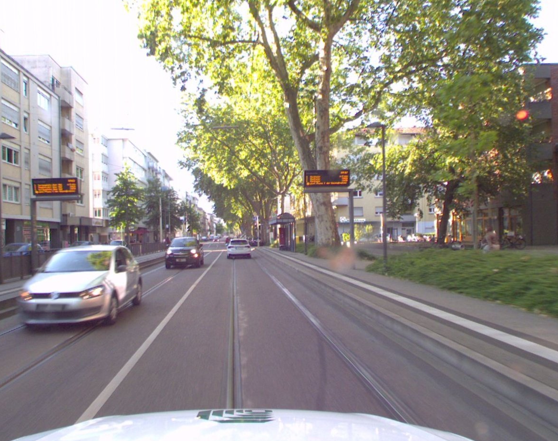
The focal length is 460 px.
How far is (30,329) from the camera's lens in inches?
300

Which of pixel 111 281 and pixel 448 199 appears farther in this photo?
pixel 448 199

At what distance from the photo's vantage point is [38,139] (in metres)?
37.0

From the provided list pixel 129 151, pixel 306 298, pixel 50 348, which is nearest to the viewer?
pixel 50 348

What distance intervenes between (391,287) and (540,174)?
95.2 ft

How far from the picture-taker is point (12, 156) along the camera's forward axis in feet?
107

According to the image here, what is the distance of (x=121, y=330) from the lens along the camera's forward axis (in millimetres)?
7538

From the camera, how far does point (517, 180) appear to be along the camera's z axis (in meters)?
32.4

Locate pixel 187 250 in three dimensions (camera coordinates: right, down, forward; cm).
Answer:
(-480, 152, 2329)

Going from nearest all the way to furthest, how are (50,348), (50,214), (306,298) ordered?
(50,348) < (306,298) < (50,214)

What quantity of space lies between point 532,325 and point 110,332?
20.2ft

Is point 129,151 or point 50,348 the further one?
point 129,151

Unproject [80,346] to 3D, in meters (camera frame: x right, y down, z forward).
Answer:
(-2.92, 1.82, 6.42)

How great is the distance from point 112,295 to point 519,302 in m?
6.90

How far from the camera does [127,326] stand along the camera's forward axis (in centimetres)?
776

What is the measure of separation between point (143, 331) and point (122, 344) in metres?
0.91

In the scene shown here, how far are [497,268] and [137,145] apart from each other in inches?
2936

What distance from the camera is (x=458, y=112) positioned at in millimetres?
10812

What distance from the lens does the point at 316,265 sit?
18.8 m

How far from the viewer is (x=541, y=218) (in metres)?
36.6

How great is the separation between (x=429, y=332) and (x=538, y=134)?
126 ft

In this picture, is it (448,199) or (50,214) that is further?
(50,214)

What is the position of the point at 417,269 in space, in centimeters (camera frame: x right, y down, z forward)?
(344, 125, 1222)
